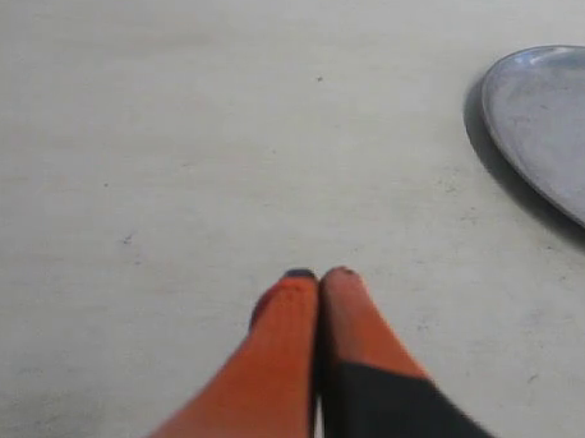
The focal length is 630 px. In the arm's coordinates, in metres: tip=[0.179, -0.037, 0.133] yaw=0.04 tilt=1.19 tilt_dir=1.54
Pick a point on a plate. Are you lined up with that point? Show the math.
Plate: at (574, 143)
Spot straight below the gripper: below the image
Gap right in the image ≈ 0.187 m
Gap up in the image ≈ 0.228 m
Image right, in the arm's axes = (cos(yaw), sin(yaw)) = (cos(0.04), sin(0.04)) = (0.999, 0.040)
Image up, in the arm's axes = (-sin(yaw), cos(yaw)) = (-0.040, 0.999)
Move = gap right · image right + gap up · image up = 0.187 · (0.999, 0.040) + 0.228 · (-0.040, 0.999) = (0.178, 0.235) m
New position = tip + move = (0.179, -0.037) + (0.178, 0.235) = (0.357, 0.198) m
Length of the move = √(0.178² + 0.235²) = 0.295 m
Lined up (within 0.02 m)? 0.295 ≥ 0.02, so no
